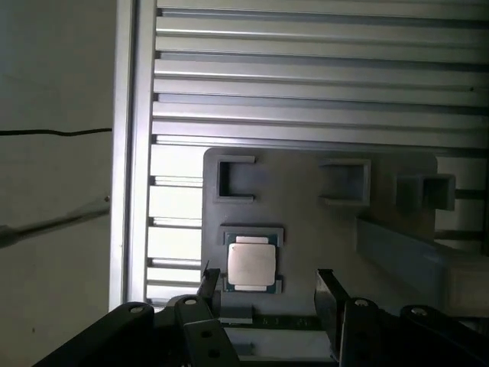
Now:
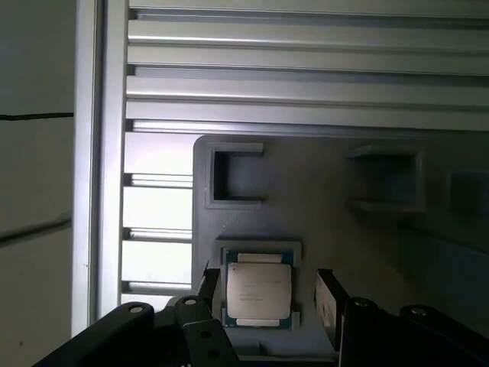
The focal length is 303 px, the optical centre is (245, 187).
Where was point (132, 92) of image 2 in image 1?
[157, 114]
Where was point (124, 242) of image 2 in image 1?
[149, 228]
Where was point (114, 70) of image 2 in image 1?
[142, 97]
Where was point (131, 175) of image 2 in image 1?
[155, 177]
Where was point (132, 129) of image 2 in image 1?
[156, 142]
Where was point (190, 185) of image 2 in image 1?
[201, 185]
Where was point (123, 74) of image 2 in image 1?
[150, 100]
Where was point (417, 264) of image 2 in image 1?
[367, 245]
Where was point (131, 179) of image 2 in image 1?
[155, 180]
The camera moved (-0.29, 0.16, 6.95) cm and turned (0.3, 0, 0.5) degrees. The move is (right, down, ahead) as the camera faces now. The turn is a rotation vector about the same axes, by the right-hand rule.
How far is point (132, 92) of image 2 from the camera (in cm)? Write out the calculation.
Match in image 1: (157, 114)
Lens distortion: small
Corrected for the turn = (157, 114) rotated by (-0.3, 0, -0.5) degrees = (156, 116)
Shift in x = 156 - 132 = 24 px
Pixels from centre = 156 - 245 = -89 px
Depth = (focal length · move right - pixels from centre · move ahead) / shift = (303 · (-0.29) - (-89) · 6.95) / 24 = (-87.87 - (-618.55)) / 24 = 530.68 / 24 = 22.1 cm
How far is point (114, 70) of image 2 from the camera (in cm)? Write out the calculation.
Match in image 1: (142, 97)
Lens distortion: small
Corrected for the turn = (142, 97) rotated by (-0.3, 0, -0.5) degrees = (141, 100)
Shift in y = 100 - 70 = 30 px
Pixels from centre = 100 - 187 = -87 px
Depth = (focal length · move down - pixels from centre · move ahead) / shift = (303 · 0.16 - (-87) · 6.95) / 30 = (48.48 - (-604.65)) / 30 = 653.13 / 30 = 21.8 cm
